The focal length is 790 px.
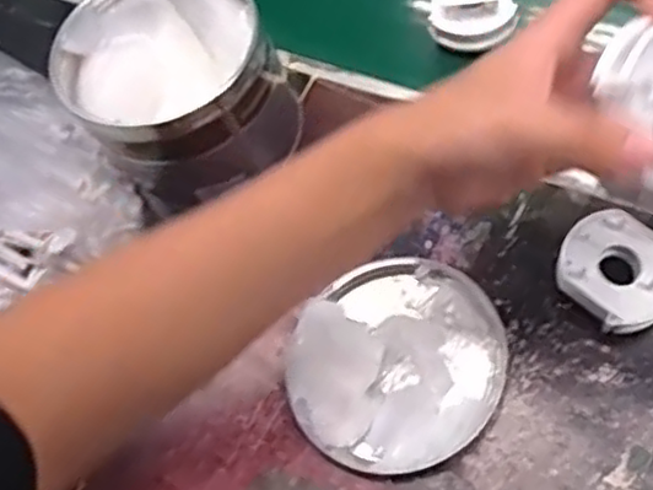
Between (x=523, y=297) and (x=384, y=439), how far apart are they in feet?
0.395

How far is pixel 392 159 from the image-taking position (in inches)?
13.95

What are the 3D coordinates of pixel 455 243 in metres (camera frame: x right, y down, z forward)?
(0.088, -0.001, 0.513)

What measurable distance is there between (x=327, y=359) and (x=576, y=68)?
23.6 centimetres

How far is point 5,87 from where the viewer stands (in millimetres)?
623

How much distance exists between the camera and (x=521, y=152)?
13.44 inches

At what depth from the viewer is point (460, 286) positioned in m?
0.496

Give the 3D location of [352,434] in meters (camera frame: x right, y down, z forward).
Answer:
(0.020, 0.110, 0.470)

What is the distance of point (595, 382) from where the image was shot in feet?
1.475

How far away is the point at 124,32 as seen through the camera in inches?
21.36

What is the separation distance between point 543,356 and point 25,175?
0.349 metres

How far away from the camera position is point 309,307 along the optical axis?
0.495 meters

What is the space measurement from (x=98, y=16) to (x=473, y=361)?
0.320 m

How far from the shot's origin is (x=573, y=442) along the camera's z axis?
1.429ft

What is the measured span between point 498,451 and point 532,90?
216 mm

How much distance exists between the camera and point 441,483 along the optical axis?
0.448 metres

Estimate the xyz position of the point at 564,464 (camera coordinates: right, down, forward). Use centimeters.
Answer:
(13.6, 12.4, 43.1)
